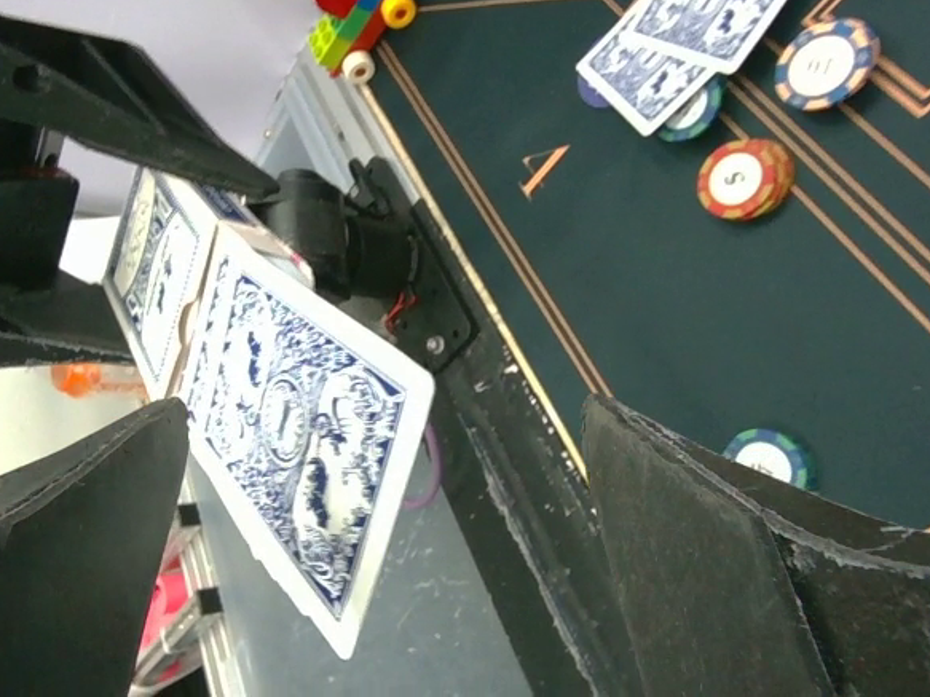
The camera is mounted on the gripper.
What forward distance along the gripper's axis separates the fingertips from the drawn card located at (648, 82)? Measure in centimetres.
28.5 centimetres or so.
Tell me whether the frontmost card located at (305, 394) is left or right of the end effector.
Hmm, left.
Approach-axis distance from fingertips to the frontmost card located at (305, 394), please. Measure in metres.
Roughly 0.013 metres ahead of the tips.
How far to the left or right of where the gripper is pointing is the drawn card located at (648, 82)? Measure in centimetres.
Around 15.2 centimetres right.
